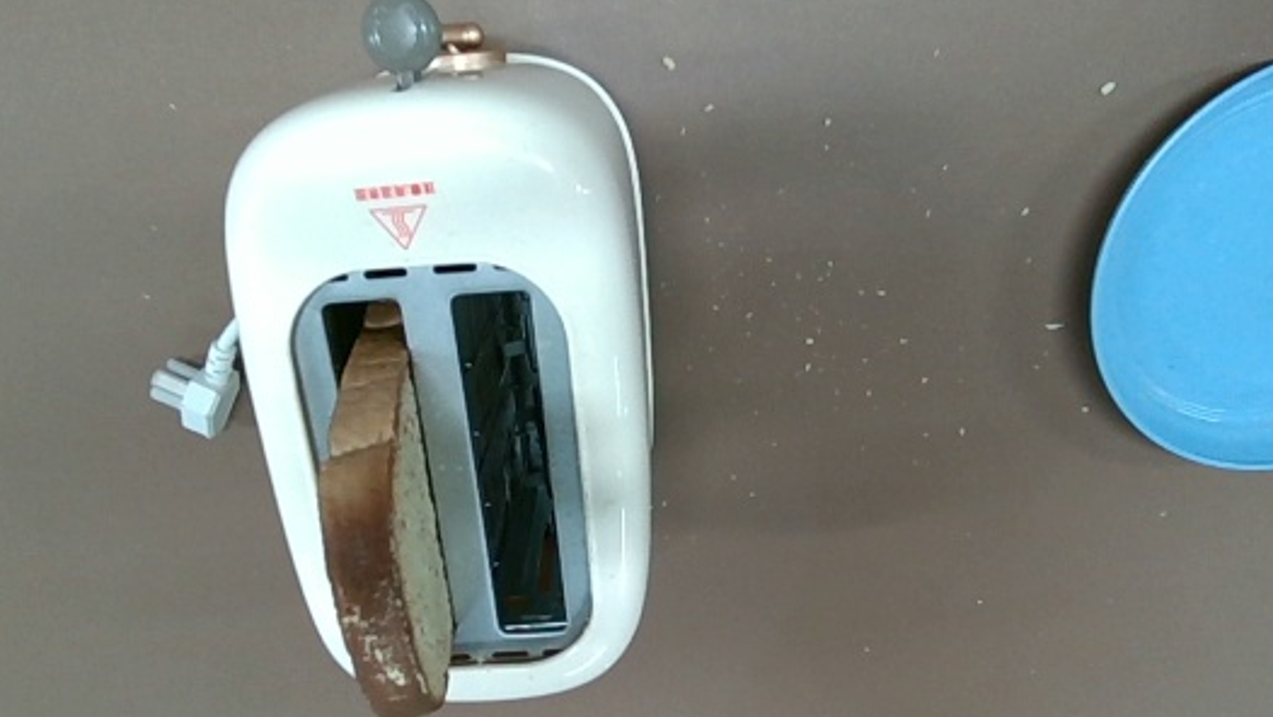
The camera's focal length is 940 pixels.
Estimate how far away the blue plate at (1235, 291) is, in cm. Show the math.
Physical span ≈ 18.2 cm
Edge pixels: (1234, 88), (1234, 466)
Span in pixels = 466 - 88 = 378 px
Distance from the camera = focal length * physical span / span in pixels = 940 * 18.2 / 378 = 45.3 cm
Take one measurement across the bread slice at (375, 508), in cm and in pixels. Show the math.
Physical span ≈ 11.1 cm
Edge pixels: (350, 357), (411, 715)
Span in pixels = sqrt((411 - 350)^2 + (715 - 357)^2) = 363 px
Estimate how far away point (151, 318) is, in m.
0.465
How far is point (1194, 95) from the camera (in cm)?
41.6
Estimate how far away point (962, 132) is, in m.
0.424
